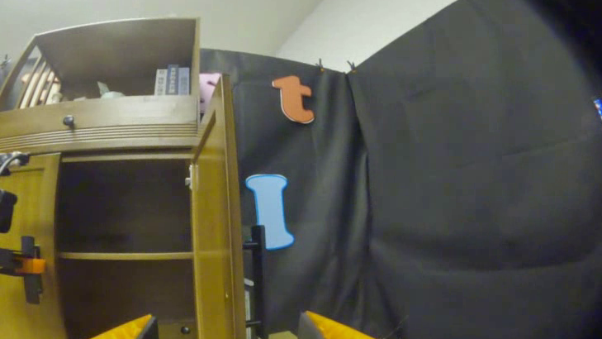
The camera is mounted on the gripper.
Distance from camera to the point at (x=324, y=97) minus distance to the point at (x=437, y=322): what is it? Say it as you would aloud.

Five hundred sixty-one millimetres.

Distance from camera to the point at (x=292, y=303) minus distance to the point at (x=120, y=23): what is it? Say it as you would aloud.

Two hundred seventy-five millimetres.

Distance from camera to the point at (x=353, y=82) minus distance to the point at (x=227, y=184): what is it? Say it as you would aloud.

One thousand one hundred thirty-six millimetres.

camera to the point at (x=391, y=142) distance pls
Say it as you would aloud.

One thousand ninety-eight millimetres.

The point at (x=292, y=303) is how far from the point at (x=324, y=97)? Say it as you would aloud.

One thousand forty-two millimetres.

